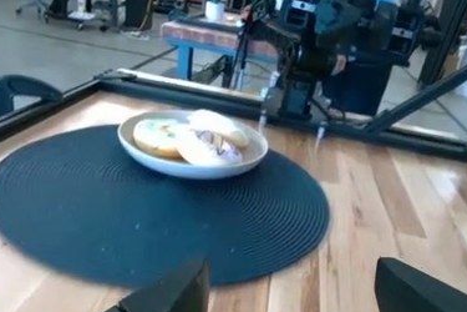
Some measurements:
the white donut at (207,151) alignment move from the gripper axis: left by 7.9 centimetres, down by 4.6 centimetres
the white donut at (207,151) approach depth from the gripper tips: 37.1 centimetres
